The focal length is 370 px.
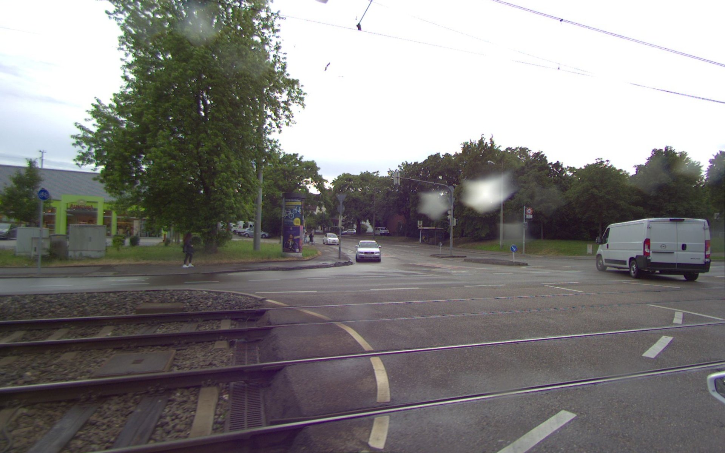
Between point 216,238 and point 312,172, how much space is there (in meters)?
40.3

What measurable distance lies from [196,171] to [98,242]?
561cm

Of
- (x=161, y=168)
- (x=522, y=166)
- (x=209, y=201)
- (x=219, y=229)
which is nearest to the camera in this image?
(x=161, y=168)

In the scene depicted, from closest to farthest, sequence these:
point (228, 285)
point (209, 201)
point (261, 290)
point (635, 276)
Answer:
point (261, 290) → point (228, 285) → point (635, 276) → point (209, 201)

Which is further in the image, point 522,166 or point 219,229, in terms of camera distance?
point 522,166

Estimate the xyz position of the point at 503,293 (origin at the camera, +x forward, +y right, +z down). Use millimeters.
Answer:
(9495, 3522, 1576)

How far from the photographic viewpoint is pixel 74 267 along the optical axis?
47.5 feet

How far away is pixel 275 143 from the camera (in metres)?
20.9

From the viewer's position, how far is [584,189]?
36.8 m

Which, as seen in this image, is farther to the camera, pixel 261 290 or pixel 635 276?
pixel 635 276

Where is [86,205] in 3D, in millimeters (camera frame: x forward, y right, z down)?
(45762, -34293, -2871)

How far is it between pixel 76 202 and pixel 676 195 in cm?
6586

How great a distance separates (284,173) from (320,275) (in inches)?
2115

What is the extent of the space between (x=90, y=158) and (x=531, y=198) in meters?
40.2

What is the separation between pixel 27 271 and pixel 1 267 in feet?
4.82

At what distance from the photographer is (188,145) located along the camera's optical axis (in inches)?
634

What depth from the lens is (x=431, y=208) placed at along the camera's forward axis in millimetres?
56942

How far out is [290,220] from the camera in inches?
932

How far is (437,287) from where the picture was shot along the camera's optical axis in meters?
10.4

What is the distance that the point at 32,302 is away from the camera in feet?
23.0

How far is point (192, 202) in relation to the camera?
18781mm

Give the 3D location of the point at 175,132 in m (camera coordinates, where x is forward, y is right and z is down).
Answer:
(18.46, -9.44, -4.60)

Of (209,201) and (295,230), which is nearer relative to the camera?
(209,201)
